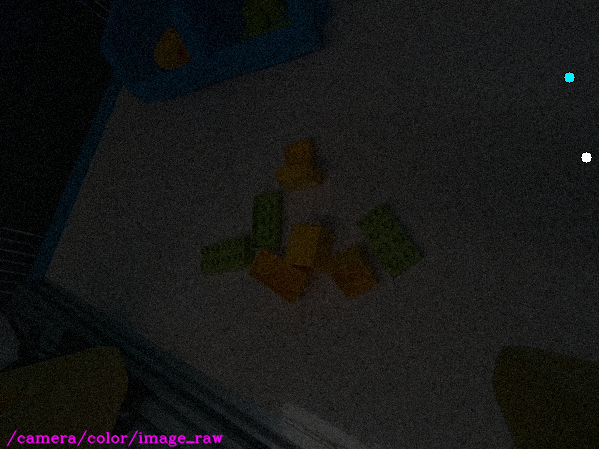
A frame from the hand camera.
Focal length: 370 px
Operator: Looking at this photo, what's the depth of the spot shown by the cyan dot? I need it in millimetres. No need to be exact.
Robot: 302 millimetres
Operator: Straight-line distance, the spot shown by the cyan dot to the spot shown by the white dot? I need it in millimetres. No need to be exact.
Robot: 73 millimetres
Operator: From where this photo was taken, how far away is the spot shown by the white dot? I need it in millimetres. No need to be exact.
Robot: 280 millimetres
